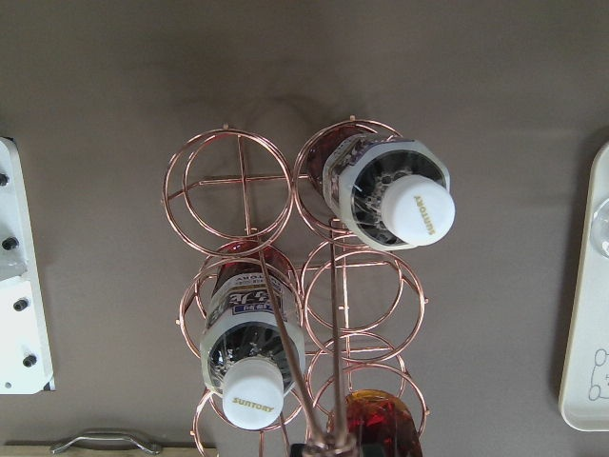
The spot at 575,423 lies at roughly 461 mm from the camera.
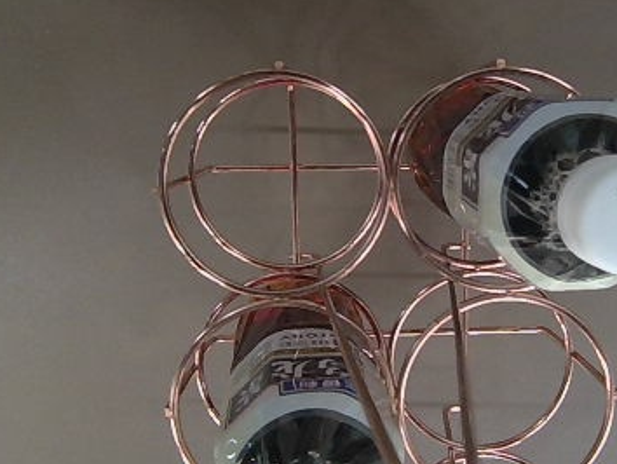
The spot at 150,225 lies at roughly 461 mm from the camera.
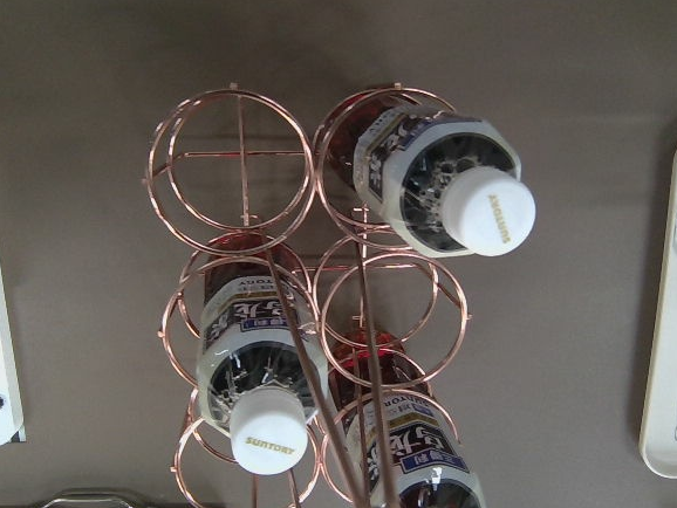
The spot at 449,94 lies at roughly 405 mm from the camera.
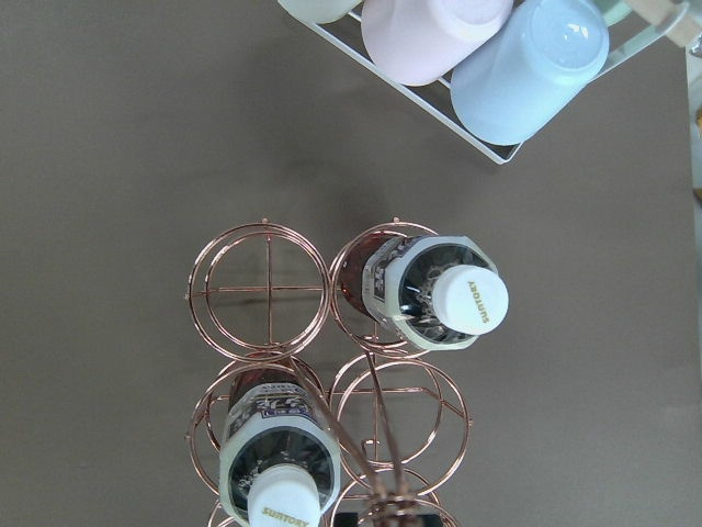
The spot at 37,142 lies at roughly 435 mm from the camera.
